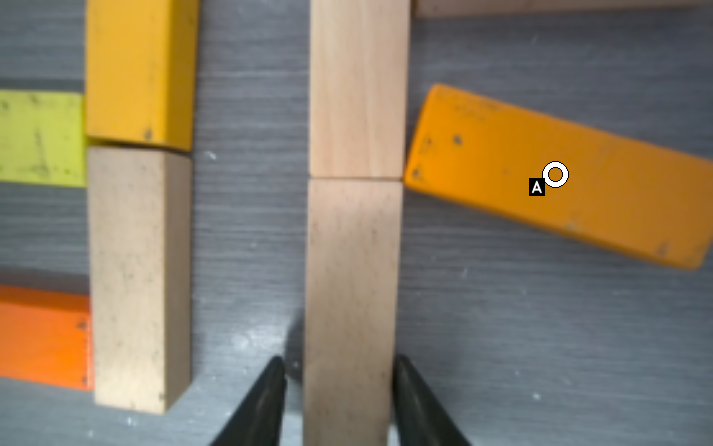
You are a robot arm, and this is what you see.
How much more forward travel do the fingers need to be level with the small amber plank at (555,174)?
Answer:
about 0.009 meters
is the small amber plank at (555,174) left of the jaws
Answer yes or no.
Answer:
no
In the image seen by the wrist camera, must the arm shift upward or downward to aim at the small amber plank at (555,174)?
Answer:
up
